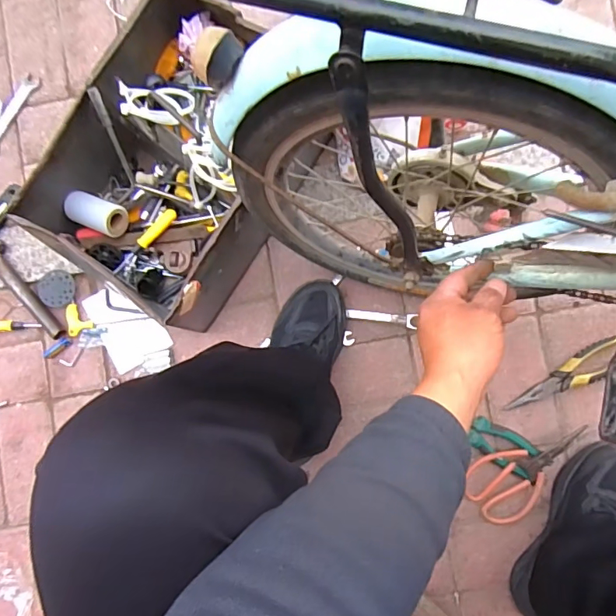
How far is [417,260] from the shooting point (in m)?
0.479

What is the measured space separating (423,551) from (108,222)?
0.606 m

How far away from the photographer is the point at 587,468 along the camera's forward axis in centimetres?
64.7

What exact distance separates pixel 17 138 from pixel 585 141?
2.722ft

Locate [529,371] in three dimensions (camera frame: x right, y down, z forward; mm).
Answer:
(339, 99, 706)

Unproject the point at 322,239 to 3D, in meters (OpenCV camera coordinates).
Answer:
(0.019, -0.091, 0.638)

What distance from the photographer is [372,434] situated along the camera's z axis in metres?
0.339

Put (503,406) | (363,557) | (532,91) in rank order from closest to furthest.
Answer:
1. (363,557)
2. (532,91)
3. (503,406)

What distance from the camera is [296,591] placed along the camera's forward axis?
0.239 m

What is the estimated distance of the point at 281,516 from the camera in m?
0.273

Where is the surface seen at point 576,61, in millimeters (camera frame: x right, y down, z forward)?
(127, -115, 228)

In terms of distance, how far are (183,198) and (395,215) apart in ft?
1.504

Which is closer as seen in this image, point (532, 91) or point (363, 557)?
point (363, 557)

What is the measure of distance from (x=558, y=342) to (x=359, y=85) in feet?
1.949

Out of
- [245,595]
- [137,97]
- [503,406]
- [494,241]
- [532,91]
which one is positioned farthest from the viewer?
[503,406]

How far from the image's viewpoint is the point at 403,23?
0.767 feet

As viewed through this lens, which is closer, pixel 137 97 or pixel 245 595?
pixel 245 595

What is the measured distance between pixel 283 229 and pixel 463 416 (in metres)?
0.346

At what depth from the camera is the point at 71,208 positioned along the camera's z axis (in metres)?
0.702

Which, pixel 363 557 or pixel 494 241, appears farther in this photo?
pixel 494 241

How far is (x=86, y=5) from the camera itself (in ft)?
2.631

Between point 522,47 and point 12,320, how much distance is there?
81.0 centimetres

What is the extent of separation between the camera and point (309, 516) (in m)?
0.274
